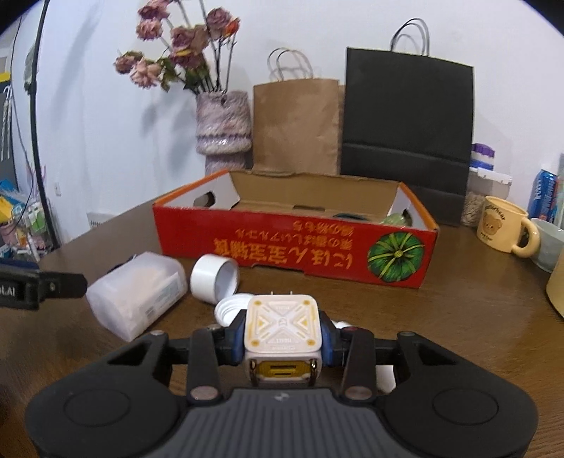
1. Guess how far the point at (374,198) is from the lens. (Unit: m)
About 0.443 meters.
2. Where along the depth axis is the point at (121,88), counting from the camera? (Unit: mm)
About 671 millimeters.
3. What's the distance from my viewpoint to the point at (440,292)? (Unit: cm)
About 25.5 centimeters.
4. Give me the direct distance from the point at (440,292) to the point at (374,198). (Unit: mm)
About 236 millimeters.
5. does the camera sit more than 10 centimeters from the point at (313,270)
Yes.
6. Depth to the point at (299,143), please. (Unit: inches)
About 20.6 inches.
